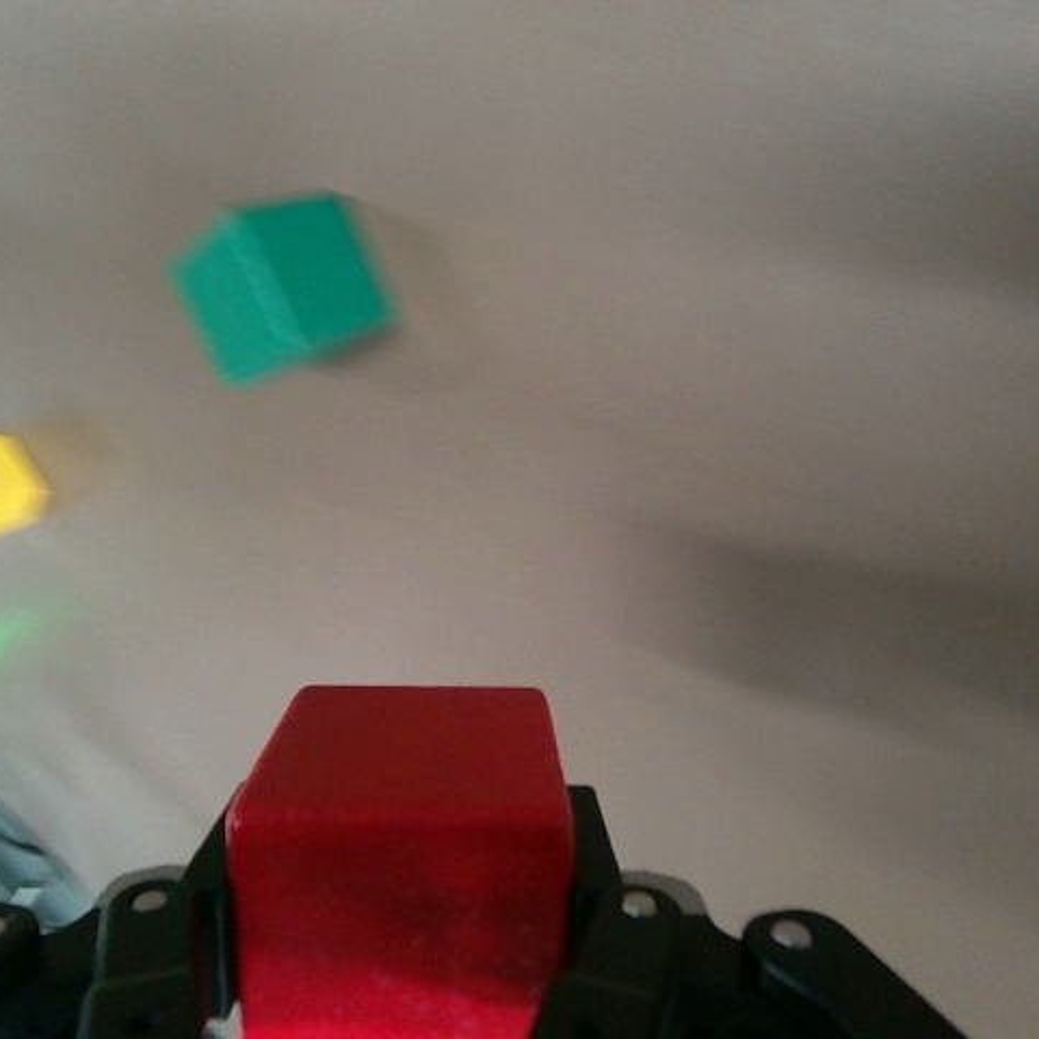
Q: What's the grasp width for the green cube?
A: Roughly 2.6 inches.
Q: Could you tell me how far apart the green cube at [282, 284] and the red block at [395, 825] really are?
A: Roughly 8.1 inches.
